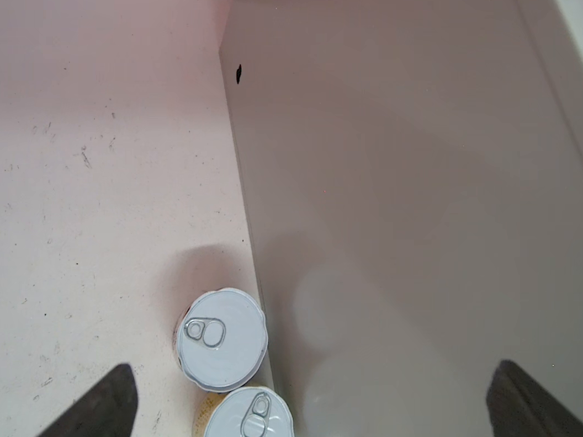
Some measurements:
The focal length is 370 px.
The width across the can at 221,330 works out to 7.4 cm.
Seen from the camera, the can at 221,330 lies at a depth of 30.9 cm.
